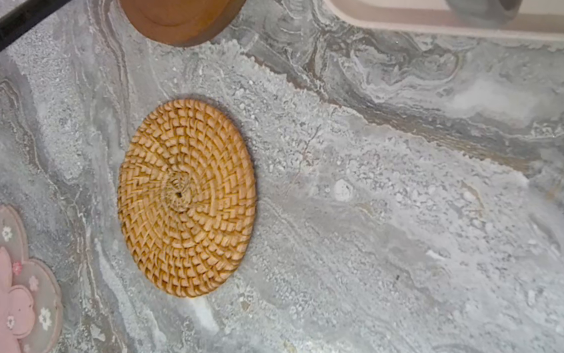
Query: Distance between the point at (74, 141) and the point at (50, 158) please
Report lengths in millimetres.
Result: 31 mm
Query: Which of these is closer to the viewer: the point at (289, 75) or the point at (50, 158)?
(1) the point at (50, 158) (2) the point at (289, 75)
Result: (2)
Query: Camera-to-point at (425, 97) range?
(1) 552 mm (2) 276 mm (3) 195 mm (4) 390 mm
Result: (3)
